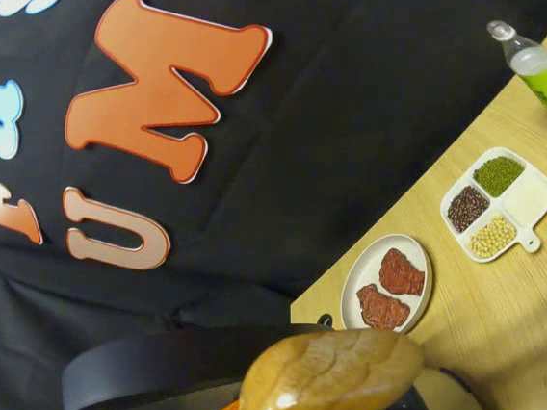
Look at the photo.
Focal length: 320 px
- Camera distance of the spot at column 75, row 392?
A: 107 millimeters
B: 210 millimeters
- A
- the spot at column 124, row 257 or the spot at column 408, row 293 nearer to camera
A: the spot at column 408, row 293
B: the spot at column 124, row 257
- A
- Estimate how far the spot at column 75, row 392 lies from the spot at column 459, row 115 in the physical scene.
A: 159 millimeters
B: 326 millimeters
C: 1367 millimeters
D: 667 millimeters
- D
